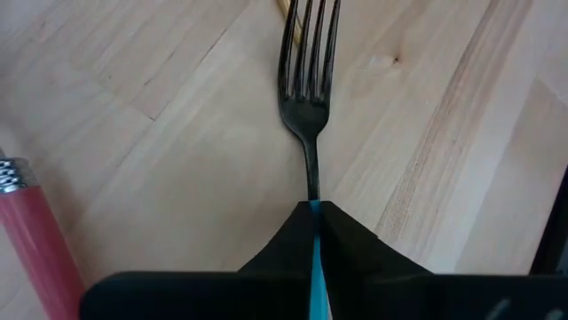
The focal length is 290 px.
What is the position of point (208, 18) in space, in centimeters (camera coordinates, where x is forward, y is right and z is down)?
(9.9, -2.7, -5.0)

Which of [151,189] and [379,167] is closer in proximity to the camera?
[151,189]

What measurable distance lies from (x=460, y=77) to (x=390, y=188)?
2.48 inches

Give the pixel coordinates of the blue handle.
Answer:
[316,253]

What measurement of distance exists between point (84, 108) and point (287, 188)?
69mm

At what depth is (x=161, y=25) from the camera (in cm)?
9.5

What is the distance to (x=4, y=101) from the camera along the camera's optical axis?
3.21 inches

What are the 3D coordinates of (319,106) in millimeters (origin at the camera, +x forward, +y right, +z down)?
(105, 12, -21)

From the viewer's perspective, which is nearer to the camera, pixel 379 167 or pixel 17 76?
pixel 17 76

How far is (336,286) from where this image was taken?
0.252 feet

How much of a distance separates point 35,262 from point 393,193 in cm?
11.6

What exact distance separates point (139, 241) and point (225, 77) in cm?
6.0

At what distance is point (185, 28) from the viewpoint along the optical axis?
9.7cm

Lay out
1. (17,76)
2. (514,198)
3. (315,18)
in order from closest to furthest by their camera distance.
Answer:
(17,76) < (315,18) < (514,198)

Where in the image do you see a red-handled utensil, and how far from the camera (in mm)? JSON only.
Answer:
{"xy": [36, 249], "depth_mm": 71}

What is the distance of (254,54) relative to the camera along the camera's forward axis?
103 mm

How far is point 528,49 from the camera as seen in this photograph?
0.470 ft

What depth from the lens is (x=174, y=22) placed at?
0.10 metres

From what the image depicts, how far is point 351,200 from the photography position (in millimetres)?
110
